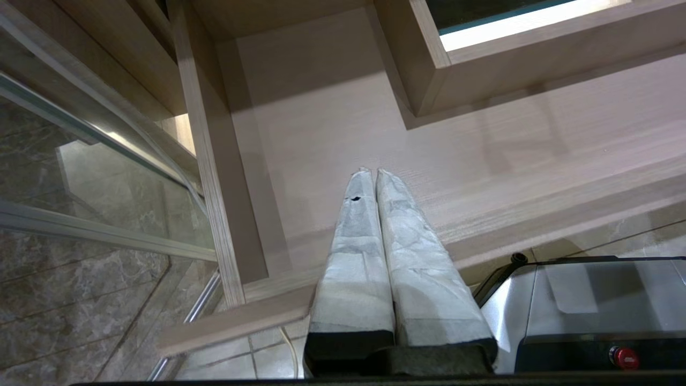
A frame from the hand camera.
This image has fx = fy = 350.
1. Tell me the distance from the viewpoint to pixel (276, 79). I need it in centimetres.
Approx. 49.5 cm
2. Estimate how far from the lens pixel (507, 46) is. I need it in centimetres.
Approx. 37.3 cm
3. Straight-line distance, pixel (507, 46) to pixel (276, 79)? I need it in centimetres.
Approx. 29.8 cm
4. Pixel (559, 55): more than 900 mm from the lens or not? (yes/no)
No
